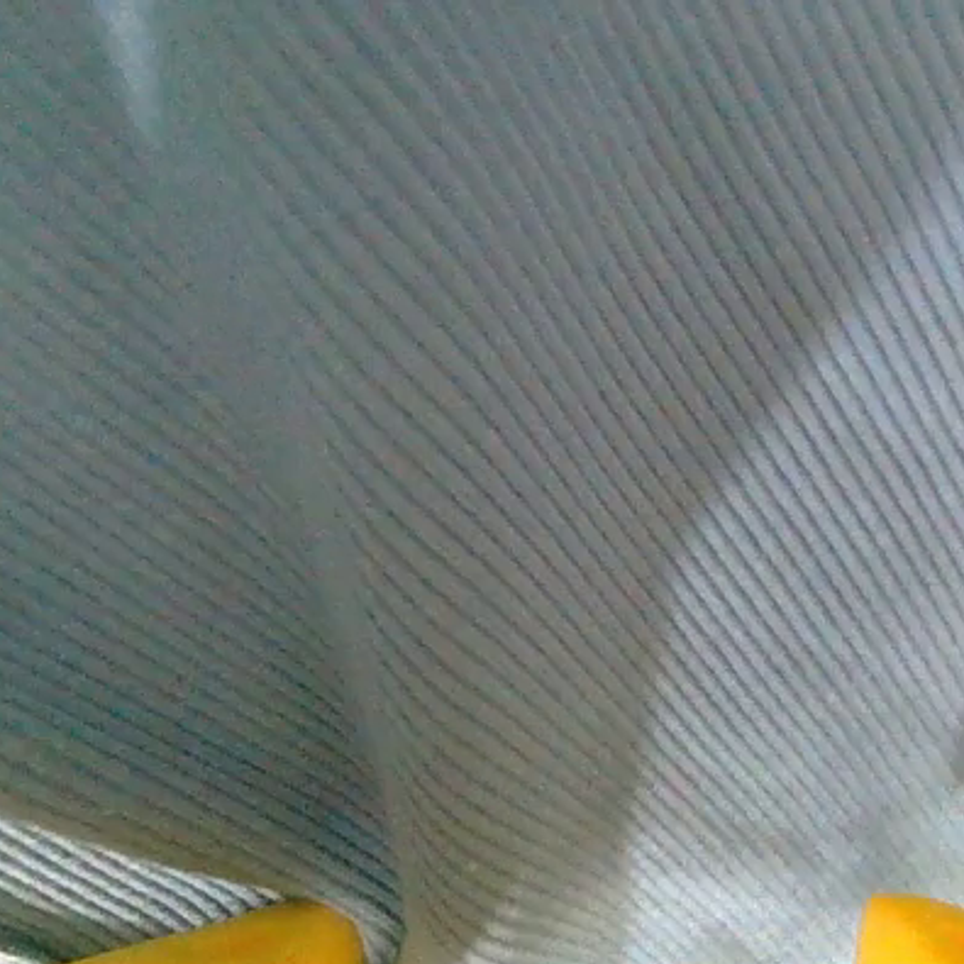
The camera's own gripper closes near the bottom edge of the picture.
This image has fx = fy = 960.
<question>Are you pointing at the ribbed cloth at (586,494) closely enough that the miss is under 3 centimeters? Return JSON.</question>
<answer>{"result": false}</answer>
